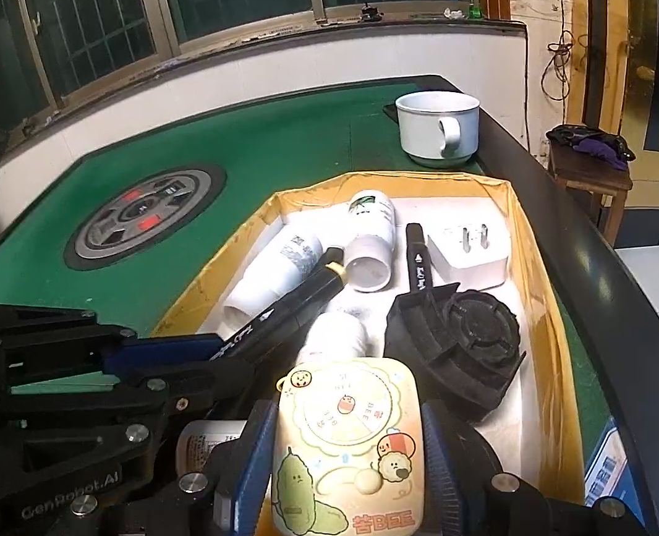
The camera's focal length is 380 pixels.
The cream cartoon-printed case at (352,454) is how far from the camera? No need to be exact.
=> About 101 mm from the camera.
The tray at (540,280) is how far from the camera? No need to be exact.
=> About 163 mm from the camera.
The spot at pixel (442,237) is how far from the camera? No need to be exact.
=> About 234 mm from the camera.
The spot at pixel (420,256) is how far from the camera? No need to be exact.
=> About 239 mm from the camera.
The spot at pixel (419,104) is how far from the camera? No need to be exact.
=> About 376 mm from the camera.
The spot at pixel (154,291) is how far from the camera? No need to be exact.
=> About 295 mm from the camera.
Please report the distance between the lens and the spot at pixel (499,150). No need to be exact.
=> It's 382 mm away.
